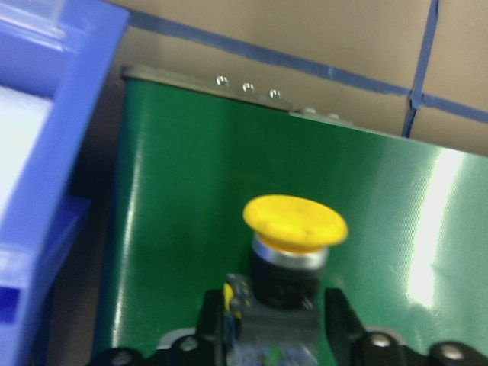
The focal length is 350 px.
the yellow button seen at (293, 224) left/right from fingers = right 7 mm
fingertip-to-blue bin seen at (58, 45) displacement = left 92 mm, then up 117 mm, then forward 2 mm
the yellow button seen at (293, 224) vertical displacement from fingertip boresight, wrist camera = up 43 mm
